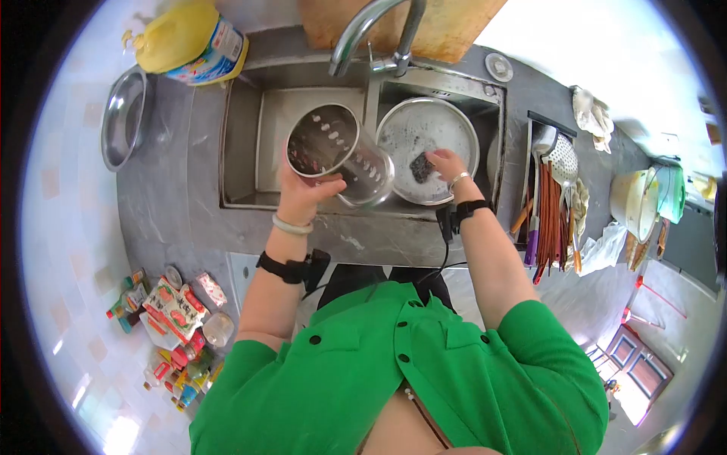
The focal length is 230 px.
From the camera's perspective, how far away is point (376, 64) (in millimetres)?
392

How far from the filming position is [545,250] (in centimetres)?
48.8

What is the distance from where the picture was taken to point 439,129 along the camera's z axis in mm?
601

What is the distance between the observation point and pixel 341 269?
2.244 ft

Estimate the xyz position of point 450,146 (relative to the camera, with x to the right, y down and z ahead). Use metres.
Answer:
(0.207, -0.241, 0.618)

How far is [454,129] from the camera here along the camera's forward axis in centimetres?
59.9

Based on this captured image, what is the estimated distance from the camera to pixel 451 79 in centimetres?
46.9

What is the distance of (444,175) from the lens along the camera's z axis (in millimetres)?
482

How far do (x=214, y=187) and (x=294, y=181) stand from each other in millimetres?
371

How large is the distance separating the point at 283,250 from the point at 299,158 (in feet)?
0.435

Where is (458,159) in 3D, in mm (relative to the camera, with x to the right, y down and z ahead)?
(172, -151, 462)

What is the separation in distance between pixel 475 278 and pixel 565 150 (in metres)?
0.430

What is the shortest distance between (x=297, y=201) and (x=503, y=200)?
49.9 centimetres

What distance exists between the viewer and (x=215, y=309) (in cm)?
59.4

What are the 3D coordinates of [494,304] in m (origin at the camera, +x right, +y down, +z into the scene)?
(0.162, 0.103, 0.284)

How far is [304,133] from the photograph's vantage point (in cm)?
29.3
